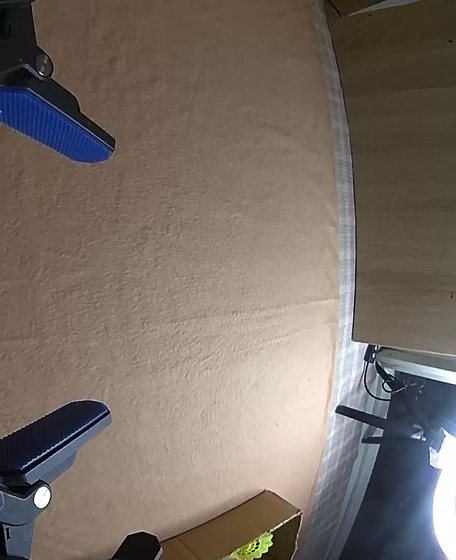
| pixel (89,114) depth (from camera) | 20.8 centimetres |
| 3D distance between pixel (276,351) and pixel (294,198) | 17.8 centimetres |
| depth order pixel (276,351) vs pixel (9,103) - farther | Pixel (276,351) |
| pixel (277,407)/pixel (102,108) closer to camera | Pixel (102,108) |
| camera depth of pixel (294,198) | 35.8 centimetres |
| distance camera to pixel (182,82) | 25.6 centimetres |
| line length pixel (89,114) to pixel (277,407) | 36.9 centimetres |
